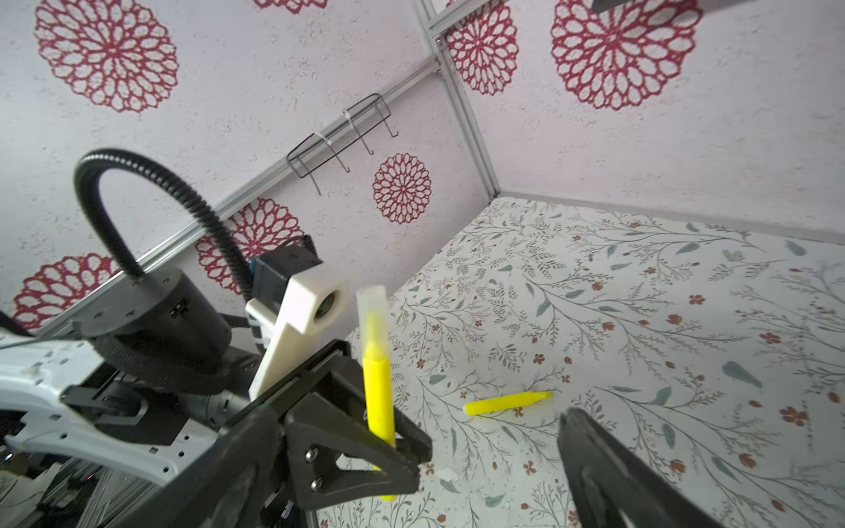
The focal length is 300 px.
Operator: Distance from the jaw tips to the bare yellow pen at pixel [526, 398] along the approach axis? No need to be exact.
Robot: Roughly 9 inches ahead of the tips.
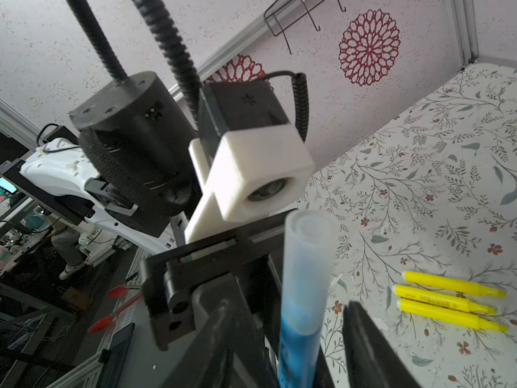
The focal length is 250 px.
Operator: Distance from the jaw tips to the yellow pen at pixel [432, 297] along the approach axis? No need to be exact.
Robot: Roughly 7 inches ahead of the tips.
